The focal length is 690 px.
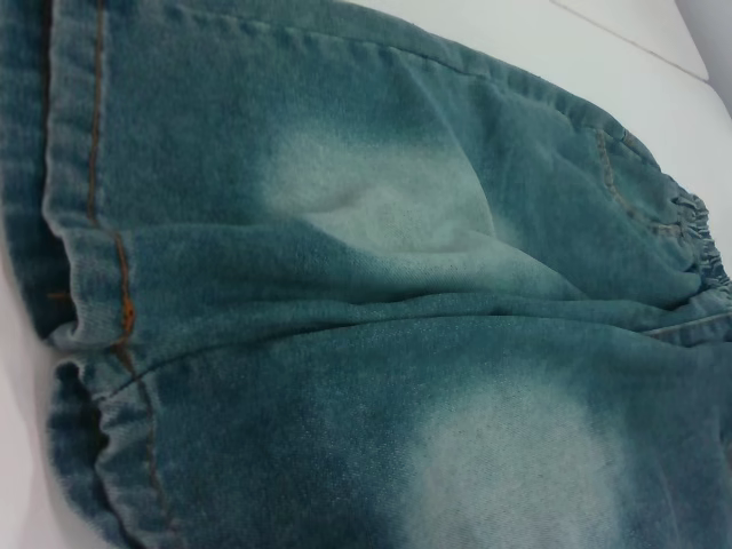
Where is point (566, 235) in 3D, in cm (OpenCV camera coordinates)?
(12.2, -2.6, 41.2)

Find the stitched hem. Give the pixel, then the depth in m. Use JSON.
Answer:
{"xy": [76, 230], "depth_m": 0.204}

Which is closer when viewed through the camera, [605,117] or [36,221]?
[36,221]

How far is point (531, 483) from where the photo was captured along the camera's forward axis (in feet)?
0.998

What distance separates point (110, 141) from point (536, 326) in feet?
0.620

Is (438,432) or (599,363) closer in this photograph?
(438,432)

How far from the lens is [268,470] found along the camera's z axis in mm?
215

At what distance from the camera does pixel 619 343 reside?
0.348 m

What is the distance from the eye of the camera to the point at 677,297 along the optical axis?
44.6 cm

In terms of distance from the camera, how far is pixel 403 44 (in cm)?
35.9

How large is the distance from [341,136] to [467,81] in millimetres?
119

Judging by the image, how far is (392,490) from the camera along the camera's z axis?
0.234 m

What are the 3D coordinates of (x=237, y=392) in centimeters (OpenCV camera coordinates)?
(-3.8, 3.6, 21.8)

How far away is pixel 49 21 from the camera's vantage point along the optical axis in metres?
0.234

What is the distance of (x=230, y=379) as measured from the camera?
217 millimetres

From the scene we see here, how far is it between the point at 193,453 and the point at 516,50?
0.386m

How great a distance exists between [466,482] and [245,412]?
0.340 feet

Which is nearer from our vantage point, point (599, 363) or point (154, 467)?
point (154, 467)
